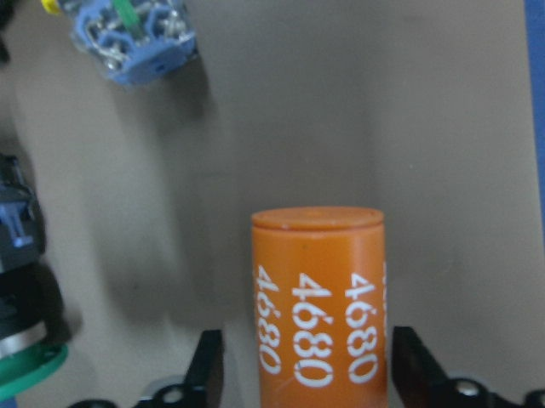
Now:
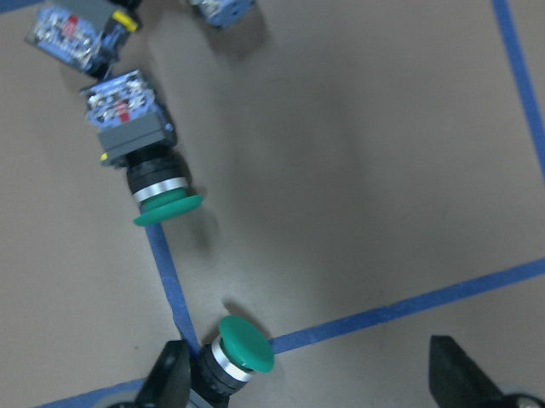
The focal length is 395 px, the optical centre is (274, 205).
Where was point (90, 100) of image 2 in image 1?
out of view
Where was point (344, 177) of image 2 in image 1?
hidden
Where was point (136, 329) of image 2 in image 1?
out of view
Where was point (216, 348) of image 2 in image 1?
out of view
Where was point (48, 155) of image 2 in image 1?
out of view
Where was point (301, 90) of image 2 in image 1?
[249, 194]
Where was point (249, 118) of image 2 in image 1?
[165, 225]
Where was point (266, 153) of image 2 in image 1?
[184, 280]
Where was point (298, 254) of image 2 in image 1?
out of view
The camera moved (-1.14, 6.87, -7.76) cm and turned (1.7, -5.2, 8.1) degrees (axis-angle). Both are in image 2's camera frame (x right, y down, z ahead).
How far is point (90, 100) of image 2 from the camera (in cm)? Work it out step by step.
In image 1: out of view, so can't triangulate
Depth by eye ~ 20.1 cm
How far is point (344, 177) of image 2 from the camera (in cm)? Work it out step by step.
In image 1: hidden, so can't triangulate
Depth by eye ~ 23.6 cm
